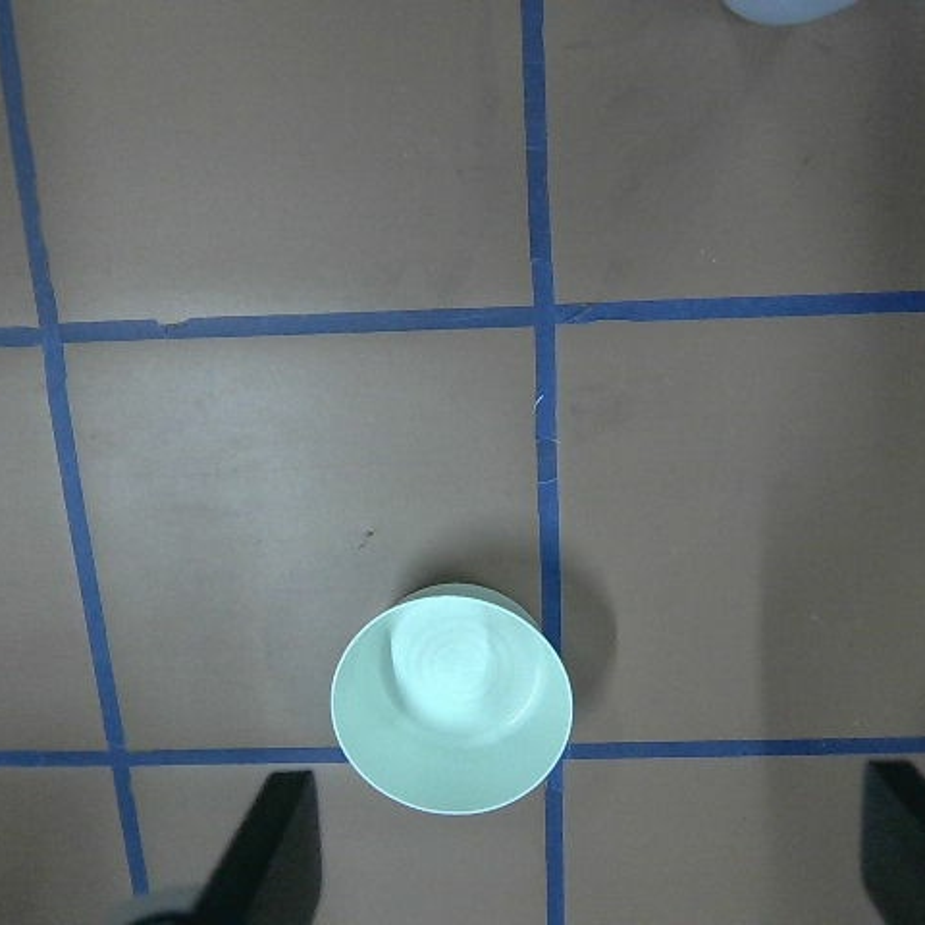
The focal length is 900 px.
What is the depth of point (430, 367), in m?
0.438
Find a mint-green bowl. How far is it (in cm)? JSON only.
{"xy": [451, 704], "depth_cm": 48.0}
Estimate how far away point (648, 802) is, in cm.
49.6
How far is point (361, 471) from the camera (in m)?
0.452
